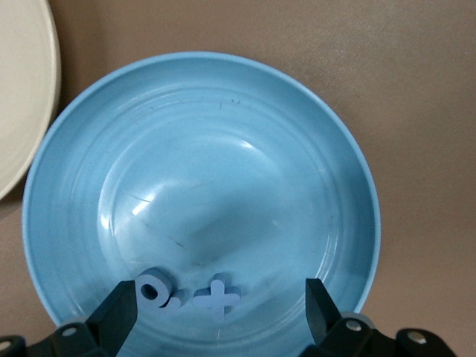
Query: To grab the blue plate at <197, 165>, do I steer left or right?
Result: left
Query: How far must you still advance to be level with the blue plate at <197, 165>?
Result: 2.0cm
